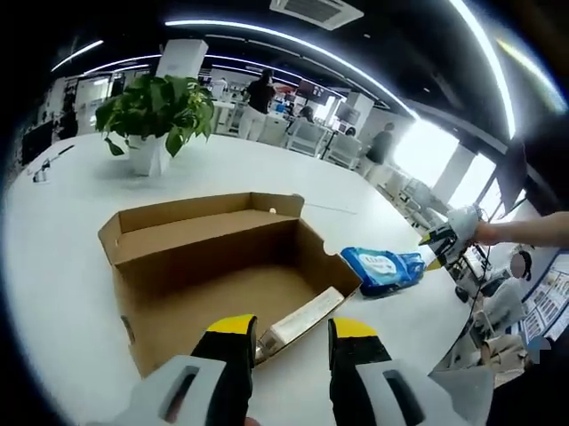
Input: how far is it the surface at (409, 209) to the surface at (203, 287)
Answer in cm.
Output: 315.8 cm
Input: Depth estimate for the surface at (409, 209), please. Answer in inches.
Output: 103.4 in
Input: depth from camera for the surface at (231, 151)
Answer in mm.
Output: 720 mm
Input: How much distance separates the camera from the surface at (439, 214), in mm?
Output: 1851 mm
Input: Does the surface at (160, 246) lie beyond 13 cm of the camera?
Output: yes
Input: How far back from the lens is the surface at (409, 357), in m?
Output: 0.257 m
